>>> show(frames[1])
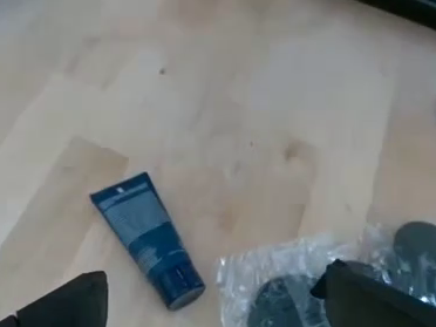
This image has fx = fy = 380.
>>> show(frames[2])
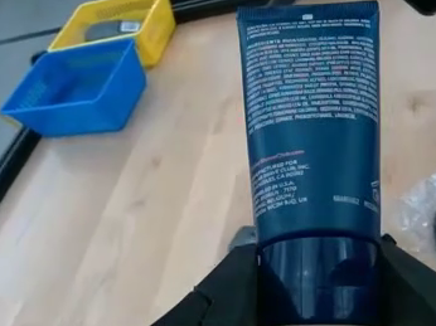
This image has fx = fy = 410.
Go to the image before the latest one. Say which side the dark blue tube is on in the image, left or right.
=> Left.
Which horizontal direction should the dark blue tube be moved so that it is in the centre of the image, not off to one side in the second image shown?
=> Left.
